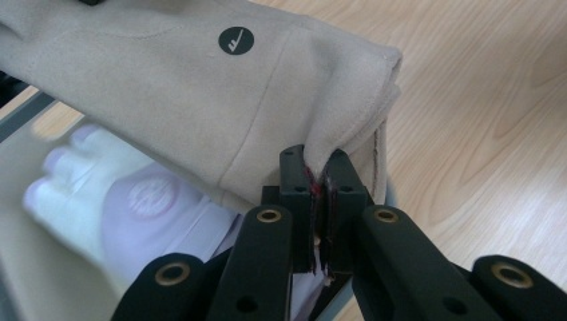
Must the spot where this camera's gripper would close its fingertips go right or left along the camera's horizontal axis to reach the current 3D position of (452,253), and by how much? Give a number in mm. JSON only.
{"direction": "right", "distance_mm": 106}

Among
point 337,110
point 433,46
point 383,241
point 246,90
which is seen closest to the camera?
point 383,241

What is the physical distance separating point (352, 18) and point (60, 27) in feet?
0.883

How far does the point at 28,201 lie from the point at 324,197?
0.245 metres

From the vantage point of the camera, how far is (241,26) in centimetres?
13.8

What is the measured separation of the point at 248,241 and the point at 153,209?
0.426 feet

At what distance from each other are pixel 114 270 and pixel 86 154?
94 millimetres

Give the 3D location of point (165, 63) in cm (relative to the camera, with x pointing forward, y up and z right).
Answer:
(12.8, 4.3, -5.2)

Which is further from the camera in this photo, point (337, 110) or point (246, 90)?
point (246, 90)

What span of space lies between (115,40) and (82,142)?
0.449 feet

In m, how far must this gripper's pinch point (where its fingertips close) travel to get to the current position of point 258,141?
0.025

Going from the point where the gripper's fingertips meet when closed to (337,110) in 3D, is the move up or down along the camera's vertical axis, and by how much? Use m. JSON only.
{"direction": "up", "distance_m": 0.026}

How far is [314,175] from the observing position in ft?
0.317

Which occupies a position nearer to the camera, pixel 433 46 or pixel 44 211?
pixel 44 211

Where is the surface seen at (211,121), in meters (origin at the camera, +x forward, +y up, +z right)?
(0.119, 0.016, -0.030)

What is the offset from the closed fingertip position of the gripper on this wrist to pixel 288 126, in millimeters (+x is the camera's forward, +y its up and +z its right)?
(7, 22, -8)

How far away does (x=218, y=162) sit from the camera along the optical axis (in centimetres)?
11.3

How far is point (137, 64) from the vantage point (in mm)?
126

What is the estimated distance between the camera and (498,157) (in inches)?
8.59

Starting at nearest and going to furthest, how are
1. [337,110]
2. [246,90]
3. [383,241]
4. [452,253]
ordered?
[383,241] < [337,110] < [246,90] < [452,253]

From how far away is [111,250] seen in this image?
0.561 ft

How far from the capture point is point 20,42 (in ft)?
0.439

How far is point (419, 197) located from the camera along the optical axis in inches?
8.60

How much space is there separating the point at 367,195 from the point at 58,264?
0.783 feet

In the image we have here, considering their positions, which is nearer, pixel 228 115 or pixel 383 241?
pixel 383 241

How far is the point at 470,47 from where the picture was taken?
264mm

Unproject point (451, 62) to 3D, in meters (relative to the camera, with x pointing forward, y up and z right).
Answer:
(0.262, 0.090, 0.152)
